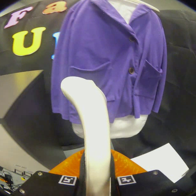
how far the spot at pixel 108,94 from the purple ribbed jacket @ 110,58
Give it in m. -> The distance is about 0.131 m.
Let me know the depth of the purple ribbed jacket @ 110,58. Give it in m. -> Close to 0.290 m.
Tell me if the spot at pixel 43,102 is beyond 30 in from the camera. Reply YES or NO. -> NO
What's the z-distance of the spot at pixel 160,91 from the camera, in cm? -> The spot at pixel 160,91 sits about 37.3 cm away.
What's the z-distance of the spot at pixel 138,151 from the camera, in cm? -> Somewhere near 82.2 cm.
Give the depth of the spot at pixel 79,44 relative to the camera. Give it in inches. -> 10.1 in from the camera.
